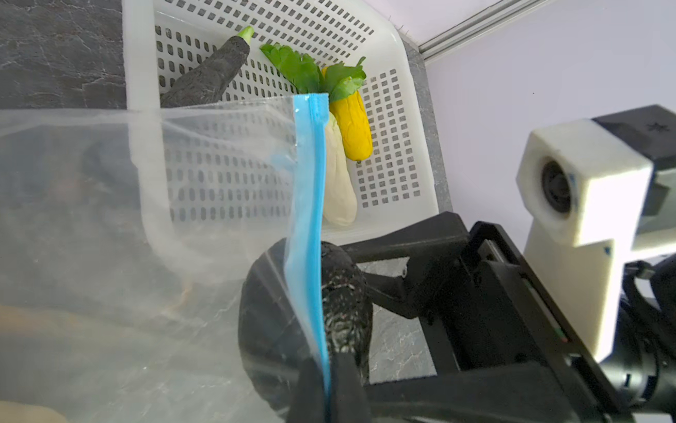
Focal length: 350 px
Q: distance between the surface at (501, 149) and the surface at (658, 410) in centimetres? Tell me briefly.
About 62.6 cm.
The surface at (658, 410) and the surface at (426, 386): which of them is farther from the lens? Answer in a sentence.
The surface at (658, 410) is deeper.
How far off is the surface at (494, 80) from the surface at (290, 29) in centimetres? Tell me briefly.
Straight line: 54.8 cm.
How much more distant than the surface at (315, 8) is the surface at (494, 80) in centimetres? Tell me briefly.
About 39.0 cm further away.
Which one is more distant from the lens: the surface at (290, 29) or the surface at (568, 78)? Answer in a sentence.
The surface at (568, 78) sits farther back.
